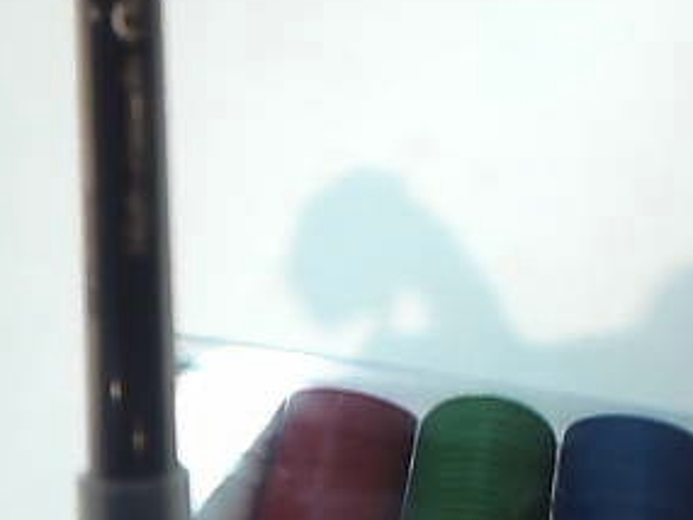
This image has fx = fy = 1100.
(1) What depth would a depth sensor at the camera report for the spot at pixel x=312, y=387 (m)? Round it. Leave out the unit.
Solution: 0.32
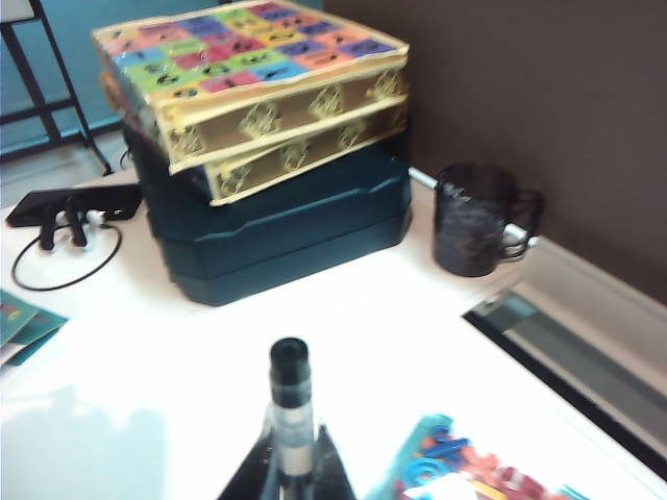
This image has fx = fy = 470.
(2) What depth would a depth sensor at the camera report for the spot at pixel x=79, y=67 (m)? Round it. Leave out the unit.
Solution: 2.55
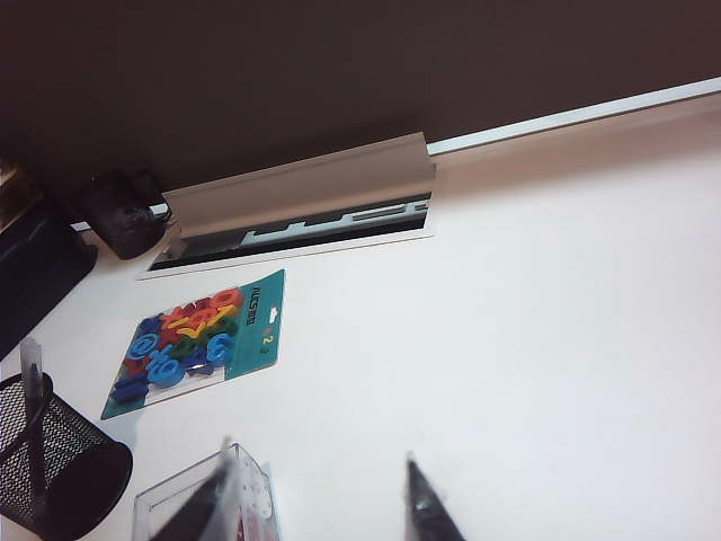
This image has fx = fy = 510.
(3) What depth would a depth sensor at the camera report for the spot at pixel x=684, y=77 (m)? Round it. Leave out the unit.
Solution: 0.48
